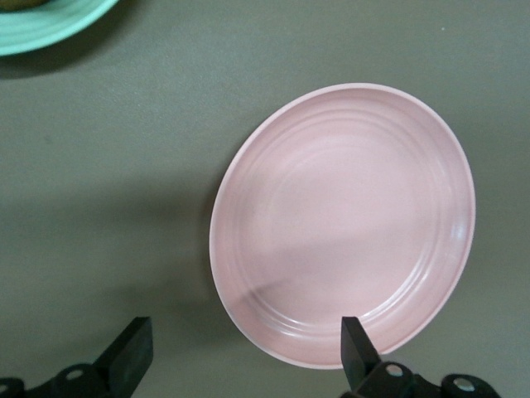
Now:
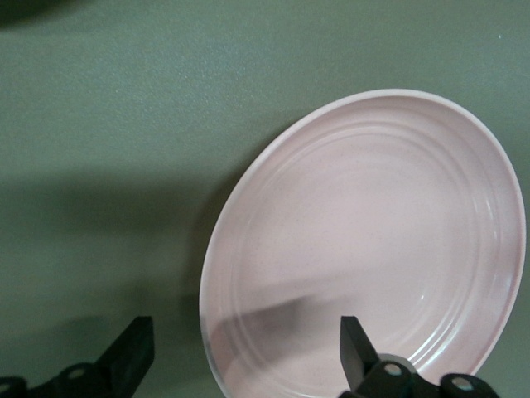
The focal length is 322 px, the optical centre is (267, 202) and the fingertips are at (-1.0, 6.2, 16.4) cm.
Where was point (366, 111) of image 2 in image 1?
[328, 102]
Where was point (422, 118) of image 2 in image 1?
[376, 104]
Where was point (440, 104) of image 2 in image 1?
[387, 92]
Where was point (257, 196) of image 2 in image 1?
[244, 183]
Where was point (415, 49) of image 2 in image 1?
[368, 47]
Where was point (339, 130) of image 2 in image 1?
[308, 119]
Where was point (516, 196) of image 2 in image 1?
[462, 160]
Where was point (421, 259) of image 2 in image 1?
[390, 220]
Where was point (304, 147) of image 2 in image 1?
[280, 134]
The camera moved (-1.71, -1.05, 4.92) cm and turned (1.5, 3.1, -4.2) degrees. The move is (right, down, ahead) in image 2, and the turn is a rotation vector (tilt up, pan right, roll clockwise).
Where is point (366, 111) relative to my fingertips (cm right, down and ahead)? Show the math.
In image 1: (328, 102)
Lens distortion: small
Without the rotation = (328, 102) rotated by (-1.5, -3.1, 4.2) degrees = (316, 116)
Disparity in x = 316 − 366 = -50 px
Pixels from centre = 316 − 267 = 49 px
Depth = (focal length × move right − pixels from centre × move ahead) / disparity = (322 × (-1.71) − 49 × 4.92) / (-50) = (-550.62 − 241.08) / (-50) = -791.7 / (-50) = 15.8 cm
Right of the camera = (x − centre x) × depth / focal length = (366 − 267) × 15.8 / 322 = 4.9 cm
Down from the camera = (y − centre y) × depth / focal length = (111 − 202) × 15.8 / 322 = -4.5 cm
From the fingertips = (right, down, depth) − fingertips = (4.9, -4.5, 15.8) − (-1.0, 6.2, 16.4) = (5.9, -10.7, -0.6) cm
Between the fingers? no
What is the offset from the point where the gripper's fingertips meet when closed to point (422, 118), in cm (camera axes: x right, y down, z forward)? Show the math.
In image 1: (376, 104)
Lens distortion: small
Without the rotation = (376, 104) rotated by (-1.5, -3.1, 4.2) degrees = (363, 122)
Disparity in x = 363 − 422 = -59 px
Pixels from centre = 363 − 267 = 96 px
Depth = (focal length × move right − pixels from centre × move ahead) / disparity = (322 × (-1.71) − 96 × 4.92) / (-59) = (-550.62 − 472.32) / (-59) = -1022.94 / (-59) = 17.3 cm
Right of the camera = (x − centre x) × depth / focal length = (422 − 267) × 17.3 / 322 = 8.3 cm
Down from the camera = (y − centre y) × depth / focal length = (118 − 202) × 17.3 / 322 = -4.5 cm
From the fingertips = (right, down, depth) − fingertips = (8.3, -4.5, 17.3) − (-1.0, 6.2, 16.4) = (9.3, -10.7, 0.9) cm
Between the fingers? no
